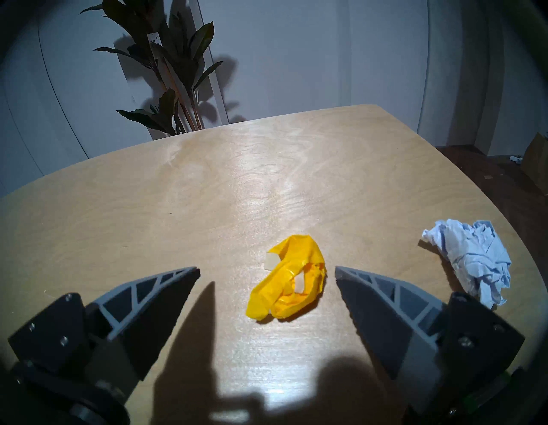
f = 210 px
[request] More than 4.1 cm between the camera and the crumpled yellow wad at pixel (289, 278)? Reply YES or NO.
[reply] YES
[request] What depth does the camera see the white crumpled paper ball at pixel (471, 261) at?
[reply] 8.4 cm
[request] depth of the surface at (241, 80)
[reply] 127.5 cm
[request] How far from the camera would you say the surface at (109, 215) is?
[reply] 21.2 cm
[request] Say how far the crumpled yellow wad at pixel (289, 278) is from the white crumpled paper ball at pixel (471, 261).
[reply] 9.0 cm
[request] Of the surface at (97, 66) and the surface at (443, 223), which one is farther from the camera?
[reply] The surface at (97, 66)
